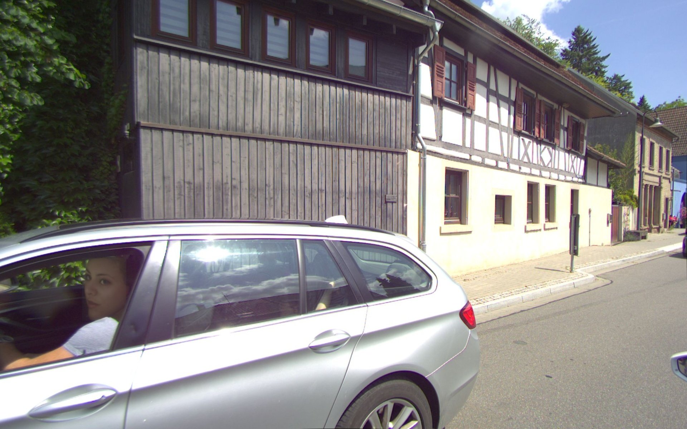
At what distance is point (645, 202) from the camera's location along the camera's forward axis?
79.9 feet

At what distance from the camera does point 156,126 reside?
4573 millimetres

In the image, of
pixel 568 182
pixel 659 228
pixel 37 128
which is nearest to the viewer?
pixel 37 128

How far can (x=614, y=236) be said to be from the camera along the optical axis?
19408 mm

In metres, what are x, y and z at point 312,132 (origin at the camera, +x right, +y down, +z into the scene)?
(-0.56, -1.35, 5.83)

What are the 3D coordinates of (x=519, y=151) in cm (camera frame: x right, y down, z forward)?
(514, -189, 1048)

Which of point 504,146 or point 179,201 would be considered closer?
point 179,201

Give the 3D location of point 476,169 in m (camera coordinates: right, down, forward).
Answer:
(3.11, -1.08, 8.41)

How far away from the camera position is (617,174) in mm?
20004

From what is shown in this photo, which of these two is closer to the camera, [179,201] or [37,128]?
[179,201]

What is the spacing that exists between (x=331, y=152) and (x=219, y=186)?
190cm

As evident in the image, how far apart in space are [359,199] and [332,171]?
2.31 ft

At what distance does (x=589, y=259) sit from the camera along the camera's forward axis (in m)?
10.6

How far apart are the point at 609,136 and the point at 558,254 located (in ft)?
50.8

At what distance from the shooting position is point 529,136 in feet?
36.6

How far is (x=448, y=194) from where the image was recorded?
26.7ft

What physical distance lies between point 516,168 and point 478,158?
223cm

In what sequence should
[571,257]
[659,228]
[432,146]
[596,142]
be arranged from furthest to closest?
[659,228] → [596,142] → [571,257] → [432,146]

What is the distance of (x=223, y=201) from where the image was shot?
5.02 metres

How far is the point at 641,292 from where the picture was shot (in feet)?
22.8

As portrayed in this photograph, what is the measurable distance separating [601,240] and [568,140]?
5890mm

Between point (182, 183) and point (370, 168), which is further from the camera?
point (370, 168)

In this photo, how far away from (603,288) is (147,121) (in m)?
8.67
